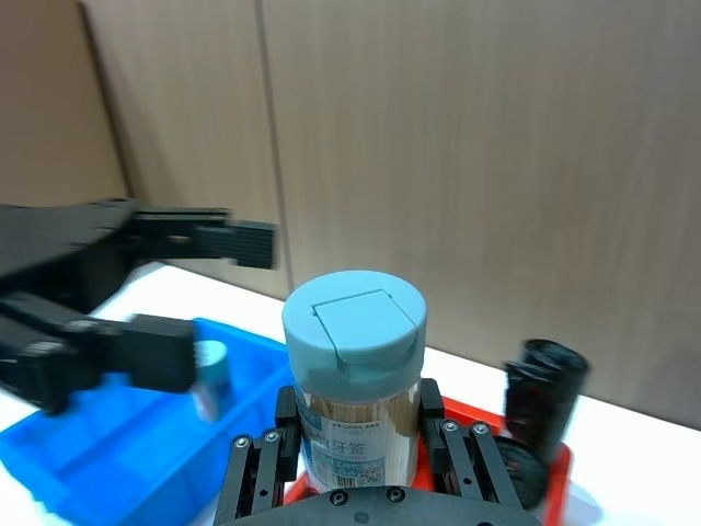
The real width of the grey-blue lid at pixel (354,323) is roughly 1.6 inches.
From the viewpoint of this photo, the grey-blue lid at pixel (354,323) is 4.8 inches away.
